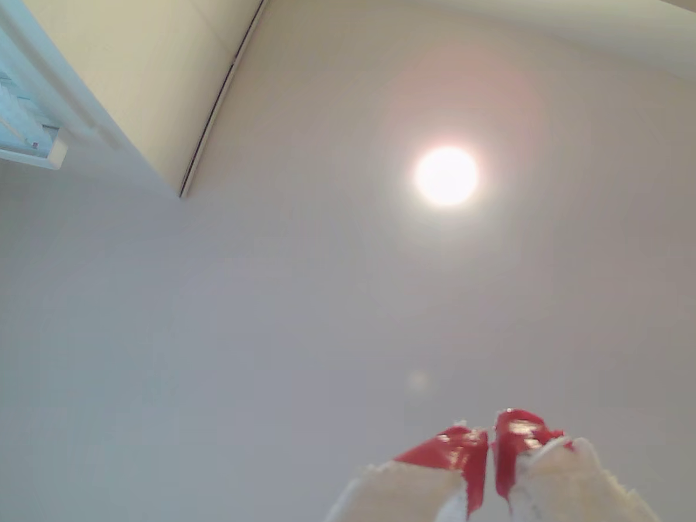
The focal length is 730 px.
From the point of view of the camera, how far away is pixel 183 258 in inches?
47.33

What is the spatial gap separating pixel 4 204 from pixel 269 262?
2.020ft

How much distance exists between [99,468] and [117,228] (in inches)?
17.02

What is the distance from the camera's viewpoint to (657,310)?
1067mm

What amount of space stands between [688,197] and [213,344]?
2.715 feet

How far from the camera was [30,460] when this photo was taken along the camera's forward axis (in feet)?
3.904

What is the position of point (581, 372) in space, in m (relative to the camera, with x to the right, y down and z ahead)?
(0.360, 0.173, 1.069)

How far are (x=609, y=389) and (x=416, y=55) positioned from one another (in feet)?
2.125

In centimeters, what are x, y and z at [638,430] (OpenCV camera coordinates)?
(45.1, 26.7, 103.7)

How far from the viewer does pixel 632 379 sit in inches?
41.48

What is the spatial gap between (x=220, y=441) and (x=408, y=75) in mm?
691

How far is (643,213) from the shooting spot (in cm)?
109.8

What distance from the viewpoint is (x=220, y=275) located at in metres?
1.186

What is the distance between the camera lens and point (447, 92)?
3.882ft

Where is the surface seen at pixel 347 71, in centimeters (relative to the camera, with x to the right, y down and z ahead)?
(-0.6, -33.1, 121.8)

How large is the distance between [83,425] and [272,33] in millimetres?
789

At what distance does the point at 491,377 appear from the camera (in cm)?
108.8

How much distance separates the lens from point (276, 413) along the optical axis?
3.709ft
